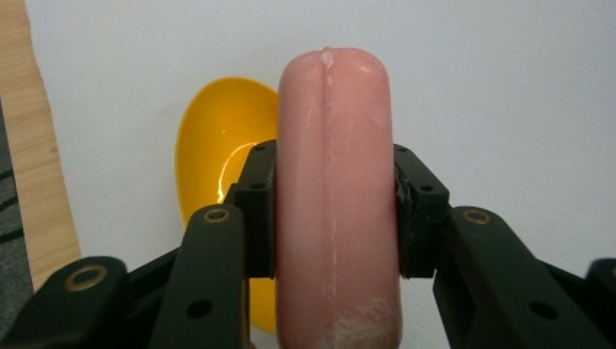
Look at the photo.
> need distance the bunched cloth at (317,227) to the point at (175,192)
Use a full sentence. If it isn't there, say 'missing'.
missing
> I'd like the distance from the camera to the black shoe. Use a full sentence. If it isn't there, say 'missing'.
missing
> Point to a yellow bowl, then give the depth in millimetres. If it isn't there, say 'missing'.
(218,153), 173 mm
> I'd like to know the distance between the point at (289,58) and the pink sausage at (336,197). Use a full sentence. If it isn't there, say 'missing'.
distance from the point at (289,58) to the pink sausage at (336,197) is roughly 187 mm
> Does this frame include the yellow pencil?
no
